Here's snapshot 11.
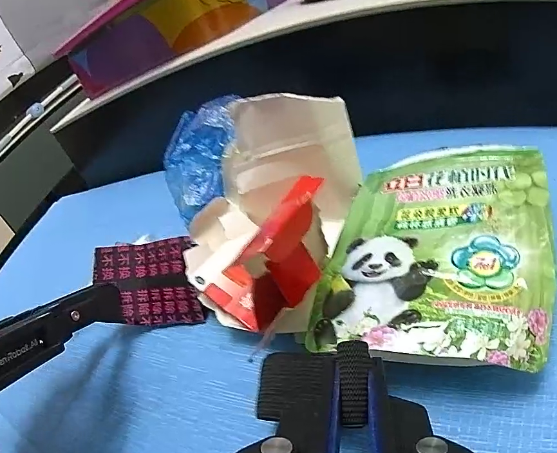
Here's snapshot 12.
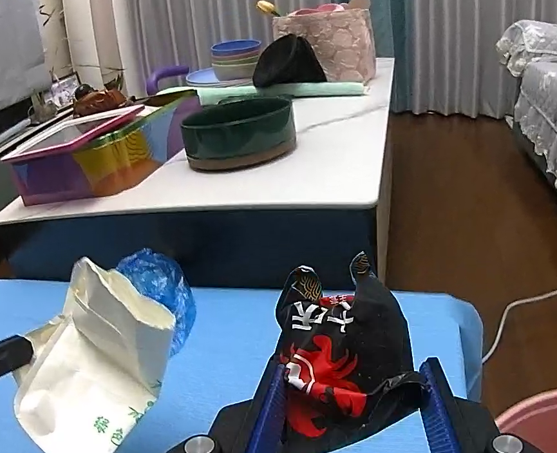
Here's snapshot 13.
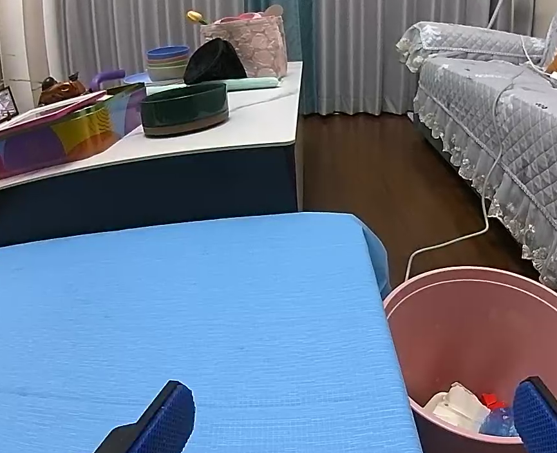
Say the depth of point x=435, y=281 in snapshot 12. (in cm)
85.6
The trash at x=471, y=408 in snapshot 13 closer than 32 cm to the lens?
No.
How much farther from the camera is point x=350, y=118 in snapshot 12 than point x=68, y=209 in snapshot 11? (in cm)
11.5
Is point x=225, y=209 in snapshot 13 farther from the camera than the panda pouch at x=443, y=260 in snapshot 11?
Yes.
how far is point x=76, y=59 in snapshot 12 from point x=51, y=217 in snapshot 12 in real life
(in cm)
180.5
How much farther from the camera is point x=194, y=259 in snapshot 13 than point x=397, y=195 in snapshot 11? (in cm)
27.1
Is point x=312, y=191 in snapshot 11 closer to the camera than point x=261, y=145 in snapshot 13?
Yes.
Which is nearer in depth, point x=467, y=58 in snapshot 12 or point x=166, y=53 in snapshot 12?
point x=467, y=58 in snapshot 12
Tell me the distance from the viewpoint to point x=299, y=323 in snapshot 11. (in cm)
15.5
